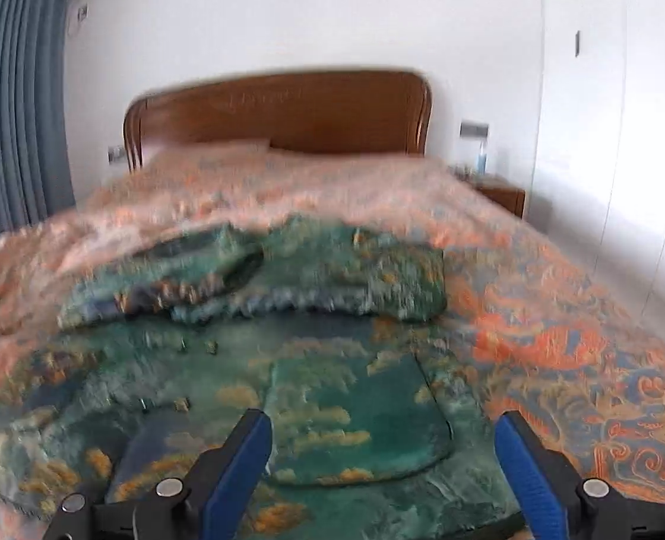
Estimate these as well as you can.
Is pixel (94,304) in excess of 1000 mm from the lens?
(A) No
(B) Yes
A
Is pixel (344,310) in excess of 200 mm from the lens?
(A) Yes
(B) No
A
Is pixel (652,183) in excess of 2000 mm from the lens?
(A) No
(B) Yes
A
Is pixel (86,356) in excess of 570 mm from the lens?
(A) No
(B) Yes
A
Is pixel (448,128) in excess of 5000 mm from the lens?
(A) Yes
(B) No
B
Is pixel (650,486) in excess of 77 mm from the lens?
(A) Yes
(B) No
A
